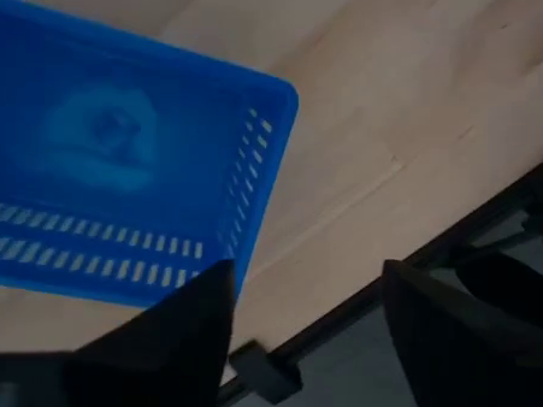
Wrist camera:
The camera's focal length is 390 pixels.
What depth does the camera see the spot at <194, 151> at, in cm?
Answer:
21.9 cm
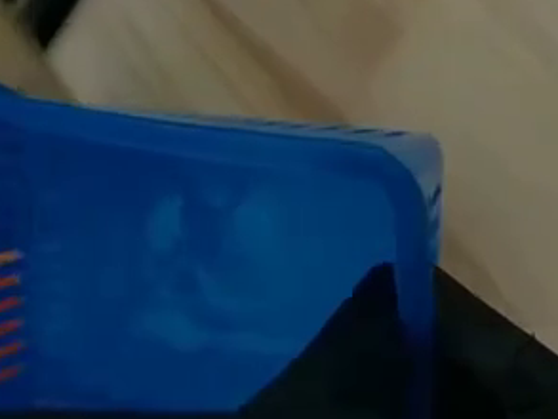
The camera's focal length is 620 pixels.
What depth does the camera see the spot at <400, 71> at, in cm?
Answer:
40.1 cm
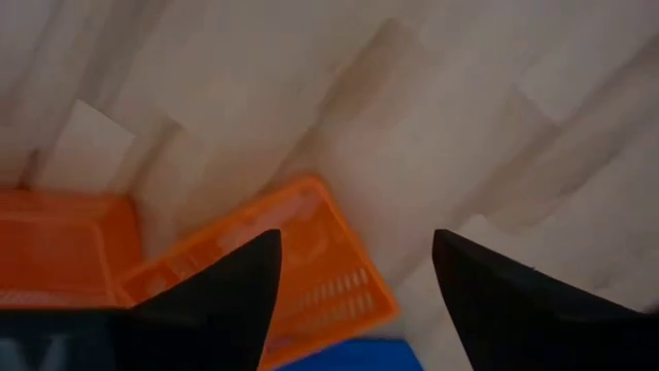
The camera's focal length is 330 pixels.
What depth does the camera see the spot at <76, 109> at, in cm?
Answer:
22.2 cm
